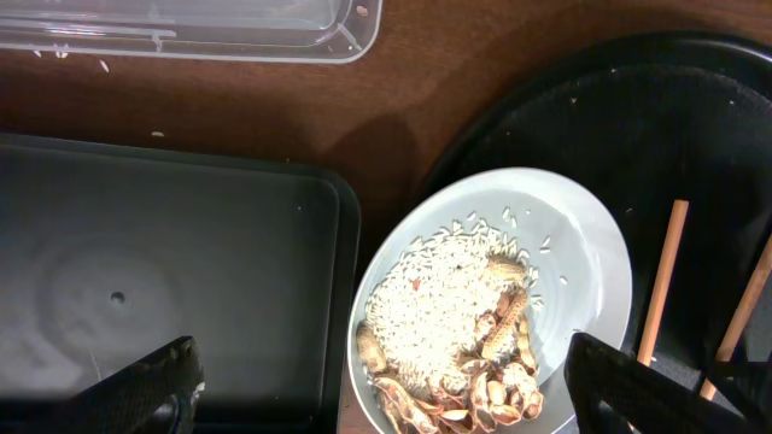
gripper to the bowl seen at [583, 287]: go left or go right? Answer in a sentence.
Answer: Relative to my fingers, the bowl seen at [583, 287] is on my right.
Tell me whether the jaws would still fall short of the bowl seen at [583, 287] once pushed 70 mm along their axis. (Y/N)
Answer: Y
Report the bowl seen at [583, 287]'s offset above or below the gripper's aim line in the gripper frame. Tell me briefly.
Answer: The gripper should go 83 mm down.
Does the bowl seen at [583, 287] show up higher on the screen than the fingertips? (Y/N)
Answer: Y.
